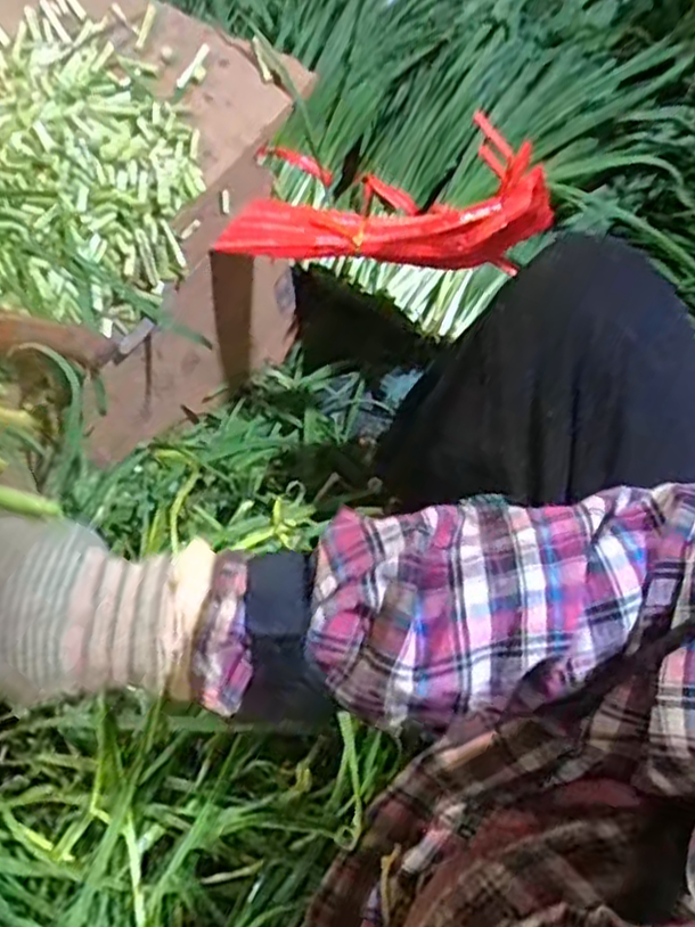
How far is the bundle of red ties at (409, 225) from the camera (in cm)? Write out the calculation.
Edge pixels: (250, 202), (552, 223)
True size ≈ 22.4 cm
Size in the image = √((552 - 250)² + (223 - 202)²) = 303 px
Focal length ≈ 820 px
Distance = focal length × true size / size in the image = 820 × 22.4 / 303 = 60.6 cm
